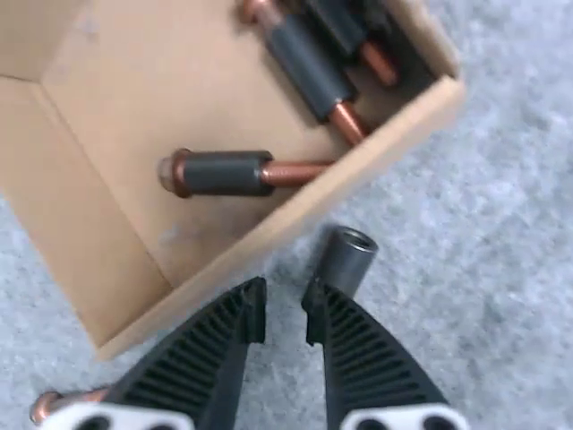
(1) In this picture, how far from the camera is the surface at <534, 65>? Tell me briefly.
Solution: I'd say 12.6 cm.
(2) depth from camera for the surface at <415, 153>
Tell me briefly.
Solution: Somewhere near 14.4 cm.
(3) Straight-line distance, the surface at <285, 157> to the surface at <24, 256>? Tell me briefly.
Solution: About 18.8 cm.
